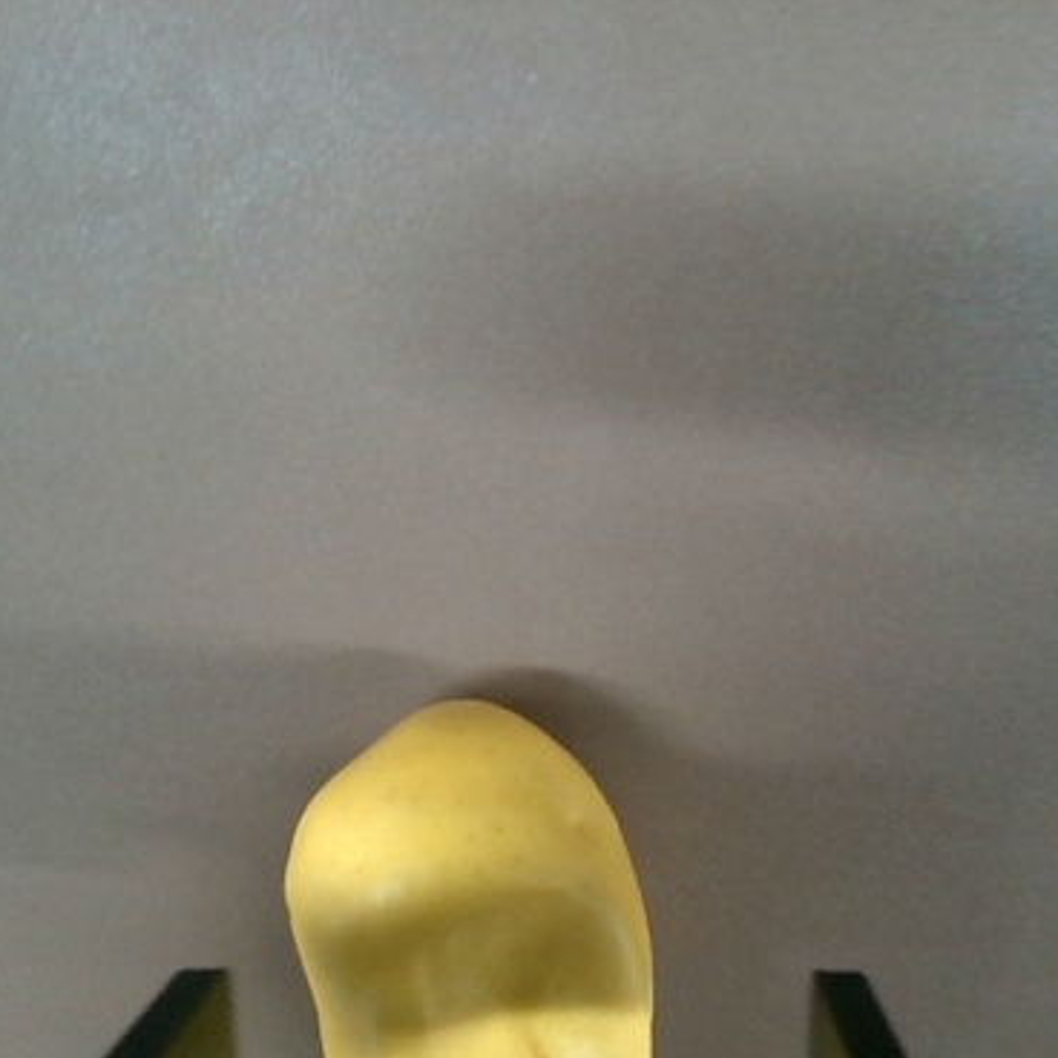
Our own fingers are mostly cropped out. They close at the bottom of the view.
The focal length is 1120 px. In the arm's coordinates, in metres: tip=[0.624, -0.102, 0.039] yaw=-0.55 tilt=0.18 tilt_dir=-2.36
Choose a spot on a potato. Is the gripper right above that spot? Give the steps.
Potato: pixel (478, 978)
Where the gripper would land: (522, 1054)
Gap right in the picture ~ -0.004 m
Gap up in the picture ~ 0.020 m
Picture right, in the arm's axes = (cos(yaw), sin(yaw)) = (cos(-0.55), sin(-0.55)) = (0.853, -0.523)
Picture up, in the arm's axes = (-sin(yaw), cos(yaw)) = (0.523, 0.853)
Move = gap right * picture right + gap up * picture up = -0.004 * (0.853, -0.523) + 0.020 * (0.523, 0.853) = (0.007, 0.019) m
Goal = tip + move = (0.624, -0.102) + (0.007, 0.019) = (0.631, -0.083) m
Distance to move = sqrt(0.007**2 + 0.019**2) = 0.02025 m
Lined up (within 0.02 m)? 0.02025 >= 0.02, so no
